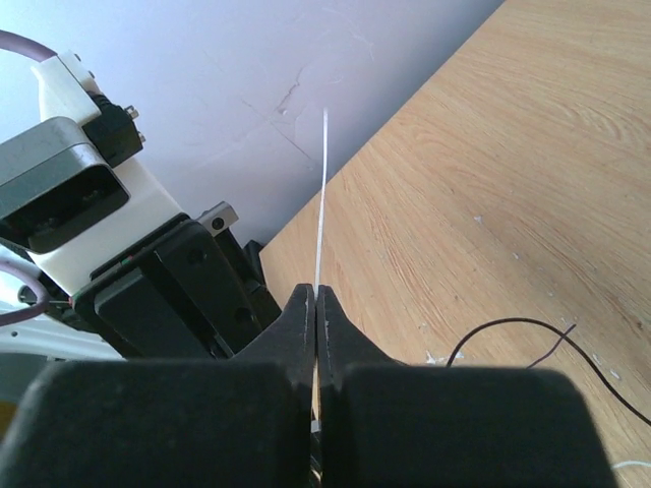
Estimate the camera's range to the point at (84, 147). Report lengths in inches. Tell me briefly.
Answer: The depth of the point at (84, 147) is 5.5in.
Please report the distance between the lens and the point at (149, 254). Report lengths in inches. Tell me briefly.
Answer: Measured from the camera, the point at (149, 254) is 6.4in away.
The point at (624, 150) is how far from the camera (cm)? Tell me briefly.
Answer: The distance from the camera to the point at (624, 150) is 36.2cm.
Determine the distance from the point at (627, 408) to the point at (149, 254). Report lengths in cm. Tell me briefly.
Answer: Measured in 3D, the distance from the point at (627, 408) to the point at (149, 254) is 32.3cm.
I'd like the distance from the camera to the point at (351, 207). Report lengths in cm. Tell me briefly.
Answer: Measured from the camera, the point at (351, 207) is 62.0cm away.
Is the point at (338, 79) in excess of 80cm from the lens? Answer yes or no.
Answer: no
